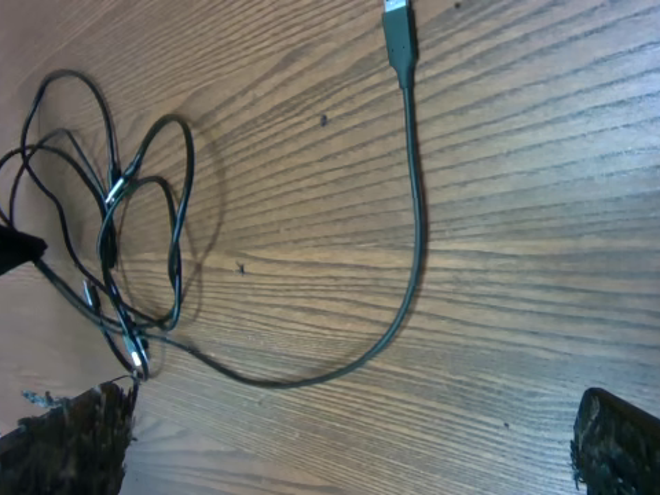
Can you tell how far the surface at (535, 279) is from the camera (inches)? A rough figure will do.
8 in
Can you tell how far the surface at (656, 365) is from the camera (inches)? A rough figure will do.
7 in
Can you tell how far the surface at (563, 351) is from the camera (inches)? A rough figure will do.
8 in
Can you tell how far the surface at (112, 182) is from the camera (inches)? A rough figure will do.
17 in
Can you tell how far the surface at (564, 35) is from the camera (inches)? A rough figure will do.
7 in
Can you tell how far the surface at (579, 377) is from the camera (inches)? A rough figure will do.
7 in
